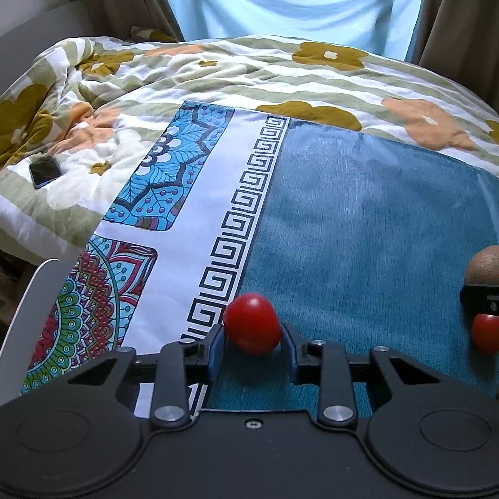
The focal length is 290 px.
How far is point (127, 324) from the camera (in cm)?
17.6
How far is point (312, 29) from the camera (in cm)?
103.0
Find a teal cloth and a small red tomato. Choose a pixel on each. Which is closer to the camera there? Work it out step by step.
Teal cloth: pixel (355, 230), depth: about 21.2 cm
Small red tomato: pixel (252, 323), depth: about 14.8 cm
Depths: 14.8 < 21.2
Answer: small red tomato
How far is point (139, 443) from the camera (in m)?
0.049
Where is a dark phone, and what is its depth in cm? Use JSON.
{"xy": [45, 172], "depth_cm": 55.5}
